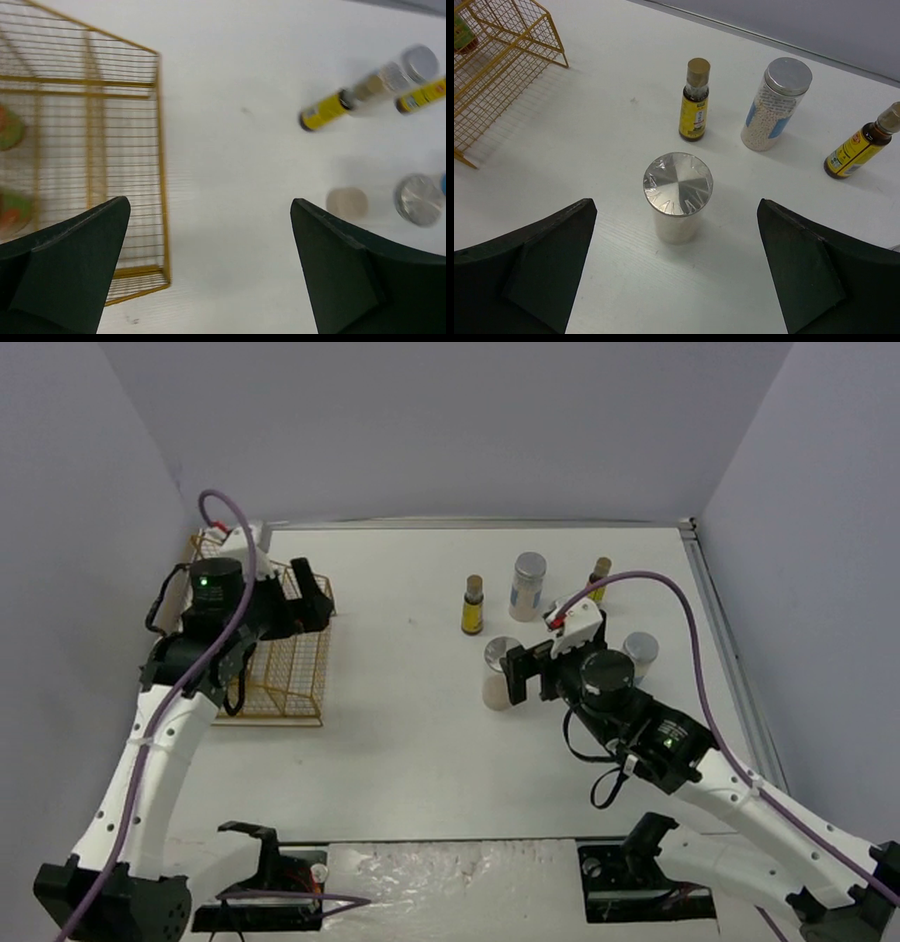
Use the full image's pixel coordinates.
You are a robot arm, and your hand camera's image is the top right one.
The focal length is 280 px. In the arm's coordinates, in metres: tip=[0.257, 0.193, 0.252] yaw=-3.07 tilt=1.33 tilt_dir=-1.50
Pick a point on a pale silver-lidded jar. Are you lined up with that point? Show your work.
Pale silver-lidded jar: pixel (678, 194)
Spot straight below the gripper: (675, 266)
Offset right in the image ≈ 0.003 m
Offset up in the image ≈ 0.046 m
Image right, in the arm's axes = (cos(yaw), sin(yaw)) = (cos(-3.07), sin(-3.07)) = (-0.997, -0.072)
Image up, in the arm's axes = (-sin(yaw), cos(yaw)) = (0.072, -0.997)
Move = offset right × image right + offset up × image up = 0.003 × (-0.997, -0.072) + 0.046 × (0.072, -0.997) = (0.000, -0.046) m
Goal = tip + move = (0.257, 0.193) + (0.000, -0.046) = (0.257, 0.147) m
Length of the move = √(0.000² + (-0.046)²) = 0.046 m
Lined up (within 0.02 m)? 0.046 ≥ 0.02, so no
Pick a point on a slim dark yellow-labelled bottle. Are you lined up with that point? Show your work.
Slim dark yellow-labelled bottle: pixel (696, 101)
Spot straight below the gripper: (675, 266)
Offset right in the image ≈ 0.028 m
Offset up in the image ≈ 0.200 m
Image right, in the arm's axes = (cos(yaw), sin(yaw)) = (cos(-3.07), sin(-3.07)) = (-0.997, -0.072)
Image up, in the arm's axes = (-sin(yaw), cos(yaw)) = (0.072, -0.997)
Move = offset right × image right + offset up × image up = 0.028 × (-0.997, -0.072) + 0.200 × (0.072, -0.997) = (-0.014, -0.201) m
Goal = tip + move = (0.257, 0.193) + (-0.014, -0.201) = (0.243, -0.008) m
Length of the move = √((-0.014)² + (-0.201)²) = 0.201 m
Lined up (within 0.02 m)? 0.201 ≥ 0.02, so no
